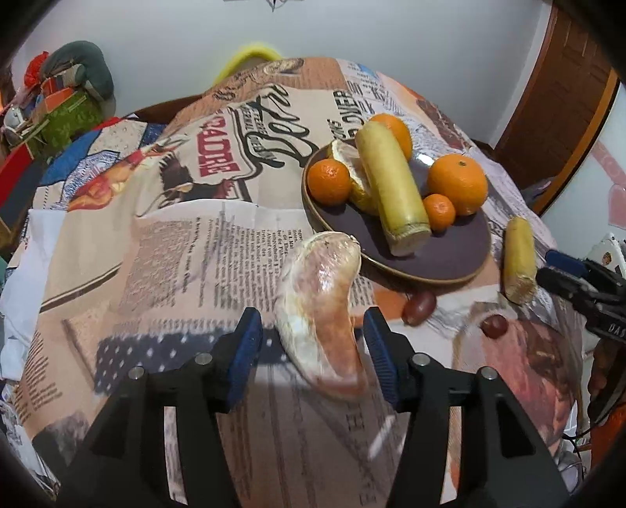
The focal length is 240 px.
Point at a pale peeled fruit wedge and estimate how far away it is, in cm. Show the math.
Location: (318, 274)
Edge pixels: (275, 318), (349, 314)
Size in pixels = sqrt((349 - 275)^2 + (318 - 314)^2) = 74 px
Physical size: about 4.0 cm
Depth = focal length * physical size / size in pixels = 240 * 4.0 / 74 = 13.0 cm
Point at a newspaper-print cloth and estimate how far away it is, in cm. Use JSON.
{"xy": [181, 237], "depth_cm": 15.5}
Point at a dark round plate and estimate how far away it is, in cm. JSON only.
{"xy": [453, 256], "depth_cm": 18.8}
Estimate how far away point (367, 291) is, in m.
0.162
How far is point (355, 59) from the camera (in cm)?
107.4
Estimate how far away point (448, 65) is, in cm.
108.8
